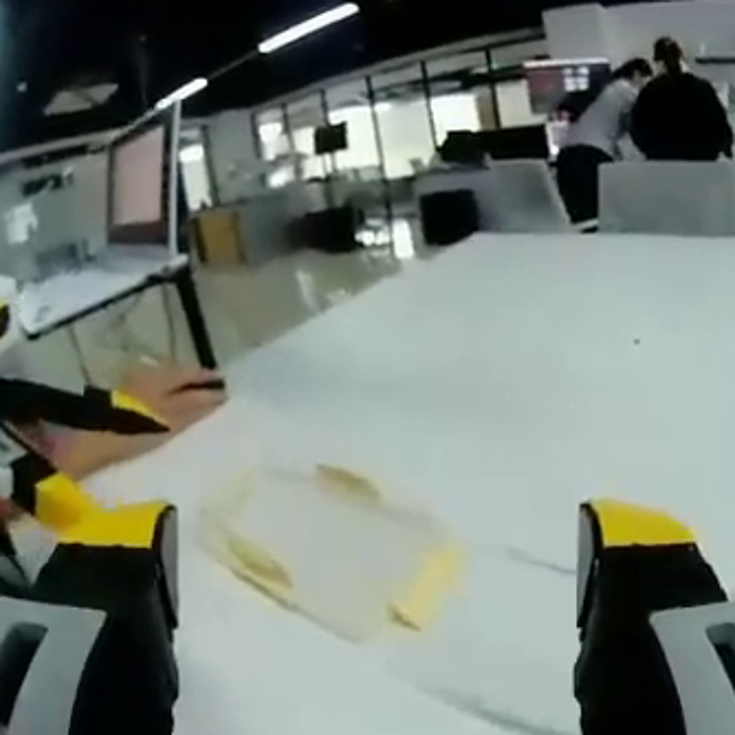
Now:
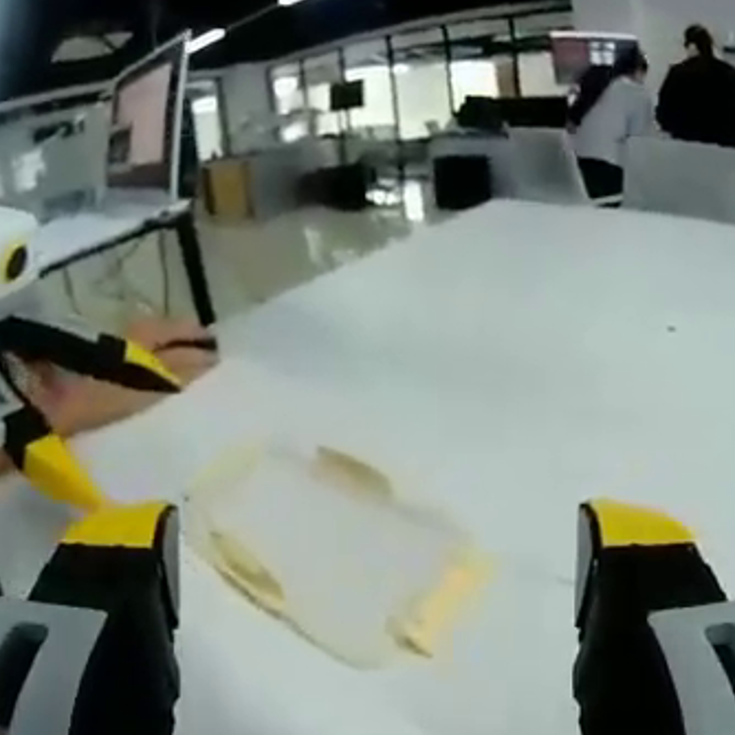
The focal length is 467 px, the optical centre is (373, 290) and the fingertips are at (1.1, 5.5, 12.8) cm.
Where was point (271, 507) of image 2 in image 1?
[278, 516]
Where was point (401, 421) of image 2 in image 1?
[390, 439]
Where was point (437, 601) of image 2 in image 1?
[425, 584]
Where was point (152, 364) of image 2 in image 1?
[143, 409]
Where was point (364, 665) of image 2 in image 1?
[360, 639]
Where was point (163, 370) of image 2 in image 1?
[153, 414]
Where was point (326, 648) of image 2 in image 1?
[327, 626]
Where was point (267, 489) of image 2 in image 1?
[271, 502]
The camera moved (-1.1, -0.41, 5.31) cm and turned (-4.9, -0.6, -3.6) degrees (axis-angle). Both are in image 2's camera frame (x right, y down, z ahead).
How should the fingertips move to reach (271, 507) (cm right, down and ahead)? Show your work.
In image 1: (278, 516)
Lens distortion: too large to triangulate
Depth ≈ 28.4 cm
Right of the camera ≈ -6.8 cm
Down from the camera ≈ 14.6 cm
From the fingertips = (right, down, depth) - fingertips = (-6.8, 14.6, 28.4) - (1.1, 5.5, 12.8) = (-7.9, 9.1, 15.6) cm
Would closing now pinch that exact spot? no
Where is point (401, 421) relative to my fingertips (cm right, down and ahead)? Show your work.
In image 1: (390, 439)
Lens distortion: too large to triangulate
Depth ≈ 36.6 cm
Right of the camera ≈ 2.3 cm
Down from the camera ≈ 10.6 cm
From the fingertips = (right, down, depth) - fingertips = (2.3, 10.6, 36.6) - (1.1, 5.5, 12.8) = (1.2, 5.1, 23.8) cm
Would closing now pinch that exact spot? no
